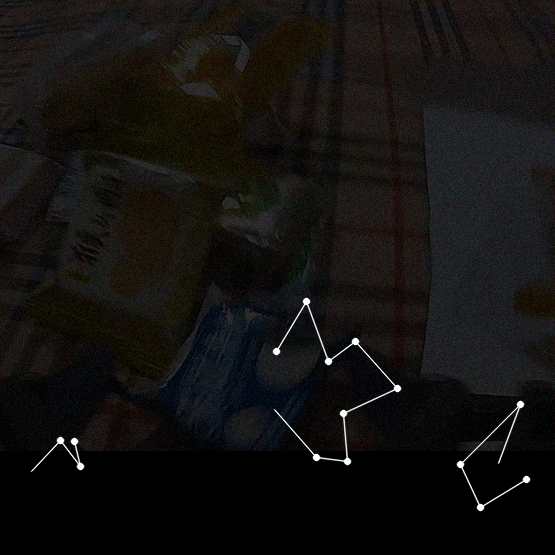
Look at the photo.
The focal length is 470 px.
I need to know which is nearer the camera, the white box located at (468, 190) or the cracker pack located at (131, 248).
cracker pack
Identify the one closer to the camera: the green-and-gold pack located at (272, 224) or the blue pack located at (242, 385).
blue pack
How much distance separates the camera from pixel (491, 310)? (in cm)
17.2
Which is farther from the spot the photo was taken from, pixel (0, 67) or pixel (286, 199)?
pixel (0, 67)
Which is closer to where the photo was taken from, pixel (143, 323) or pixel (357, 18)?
pixel (143, 323)
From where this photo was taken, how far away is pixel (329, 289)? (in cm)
18.6
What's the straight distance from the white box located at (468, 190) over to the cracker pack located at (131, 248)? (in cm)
15.7
